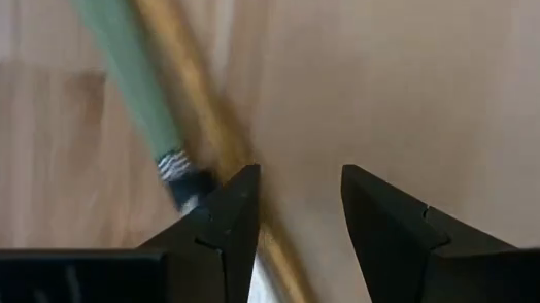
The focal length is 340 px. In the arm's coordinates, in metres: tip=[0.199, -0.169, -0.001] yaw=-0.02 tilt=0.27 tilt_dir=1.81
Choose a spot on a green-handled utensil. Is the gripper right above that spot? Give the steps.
Green-handled utensil: pixel (117, 47)
Going straight down, the gripper lands at: (304, 172)
Gap right in the image ≈ -0.065 m
Gap up in the image ≈ 0.045 m
Image right, in the arm's axes = (cos(yaw), sin(yaw)) = (cos(-0.02), sin(-0.02)) = (1.000, -0.020)
Image up, in the arm's axes = (-sin(yaw), cos(yaw)) = (0.020, 1.000)
Move = gap right × image right + gap up × image up = -0.065 × (1.000, -0.020) + 0.045 × (0.020, 1.000) = (-0.064, 0.046) m
Target = tip + move = (0.199, -0.169) + (-0.064, 0.046) = (0.135, -0.123) m
Length of the move = √((-0.064)² + 0.046²) = 0.079 m
Lined up (within 0.02 m)? 0.079 ≥ 0.02, so no
